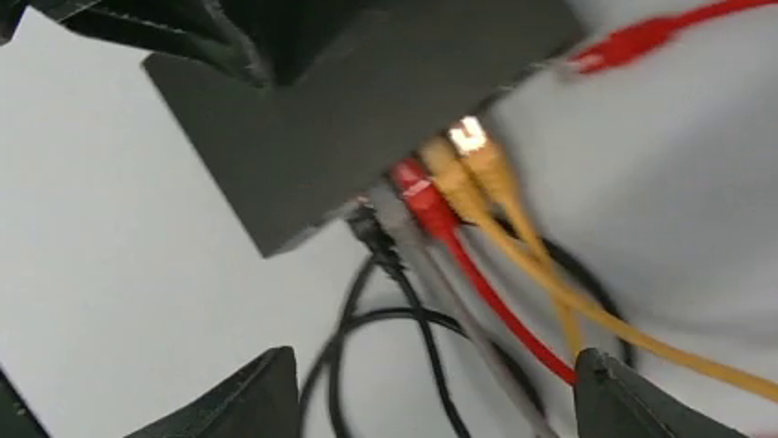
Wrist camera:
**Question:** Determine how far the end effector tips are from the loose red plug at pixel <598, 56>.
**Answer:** About 16.1 centimetres.

